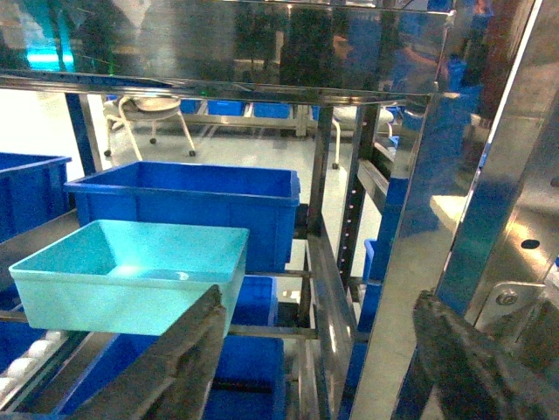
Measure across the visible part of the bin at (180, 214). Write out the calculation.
True size ≈ 44.4 cm
Edge pixels: (77, 207), (294, 222)
Size in pixels = sqrt((294 - 77)^2 + (222 - 207)^2) = 218 px
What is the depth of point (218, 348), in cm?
9.7
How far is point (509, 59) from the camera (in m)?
0.161
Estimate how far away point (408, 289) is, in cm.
22.7
